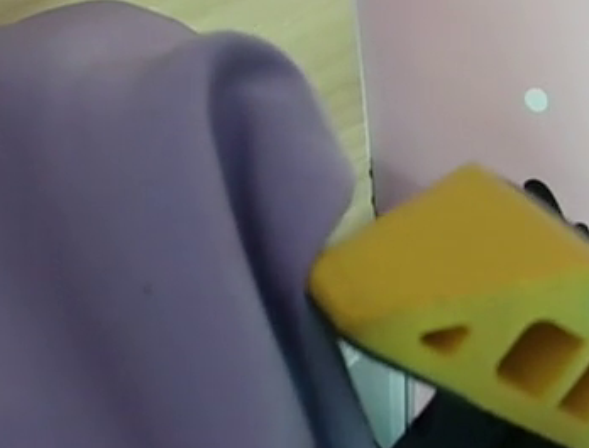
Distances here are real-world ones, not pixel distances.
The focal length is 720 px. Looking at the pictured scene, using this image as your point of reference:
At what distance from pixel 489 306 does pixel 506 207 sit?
0.056 feet

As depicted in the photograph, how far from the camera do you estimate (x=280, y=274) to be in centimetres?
9.2

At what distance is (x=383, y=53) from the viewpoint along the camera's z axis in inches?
27.43

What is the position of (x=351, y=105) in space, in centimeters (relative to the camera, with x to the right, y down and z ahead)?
(5.1, -10.4, 62.5)

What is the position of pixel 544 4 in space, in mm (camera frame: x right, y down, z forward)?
(221, -192, 577)

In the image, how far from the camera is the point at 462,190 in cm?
10.2

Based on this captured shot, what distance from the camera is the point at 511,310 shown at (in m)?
0.088

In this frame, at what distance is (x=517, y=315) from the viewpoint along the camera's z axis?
0.088 meters

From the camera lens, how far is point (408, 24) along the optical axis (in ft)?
2.183

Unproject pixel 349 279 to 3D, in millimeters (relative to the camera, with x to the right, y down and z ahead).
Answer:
(7, 7, 91)

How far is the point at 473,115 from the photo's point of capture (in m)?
0.673

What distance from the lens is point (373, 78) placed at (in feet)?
2.356

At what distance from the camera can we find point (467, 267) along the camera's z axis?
0.295ft
